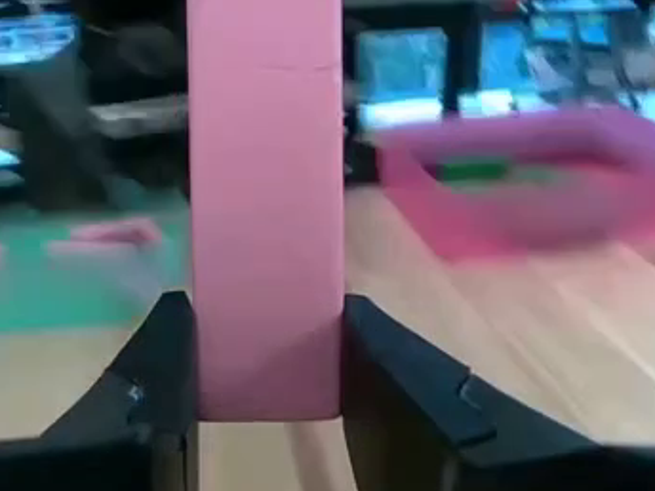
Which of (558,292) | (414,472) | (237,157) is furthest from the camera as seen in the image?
(558,292)

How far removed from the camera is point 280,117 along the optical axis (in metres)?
0.101

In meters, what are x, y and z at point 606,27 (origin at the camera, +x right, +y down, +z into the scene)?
(1.413, -1.125, 3.360)

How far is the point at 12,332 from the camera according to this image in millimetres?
430

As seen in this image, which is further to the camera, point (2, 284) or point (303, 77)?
point (2, 284)

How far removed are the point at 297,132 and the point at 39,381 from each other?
35.4cm

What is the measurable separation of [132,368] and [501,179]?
639 mm

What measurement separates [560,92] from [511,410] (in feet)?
12.409

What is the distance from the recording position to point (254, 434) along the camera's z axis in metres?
0.352

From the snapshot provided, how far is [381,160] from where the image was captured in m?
0.637

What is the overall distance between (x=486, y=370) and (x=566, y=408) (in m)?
0.049

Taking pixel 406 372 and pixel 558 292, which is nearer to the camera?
pixel 406 372

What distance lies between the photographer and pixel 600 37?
133.19 inches

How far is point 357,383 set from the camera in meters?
0.094

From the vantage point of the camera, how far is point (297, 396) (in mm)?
101

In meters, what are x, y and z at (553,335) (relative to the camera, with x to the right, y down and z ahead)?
(0.147, 0.059, 0.440)

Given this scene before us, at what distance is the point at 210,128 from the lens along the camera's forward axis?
9.9cm

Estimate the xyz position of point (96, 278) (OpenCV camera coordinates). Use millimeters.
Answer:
(-165, 24, 424)

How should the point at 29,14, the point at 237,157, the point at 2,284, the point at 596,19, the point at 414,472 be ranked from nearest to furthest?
the point at 414,472, the point at 237,157, the point at 2,284, the point at 29,14, the point at 596,19

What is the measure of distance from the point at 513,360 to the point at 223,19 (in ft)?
1.181

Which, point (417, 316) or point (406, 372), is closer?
point (406, 372)

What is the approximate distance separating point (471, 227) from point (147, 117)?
0.331 m

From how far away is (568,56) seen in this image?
345.1 cm
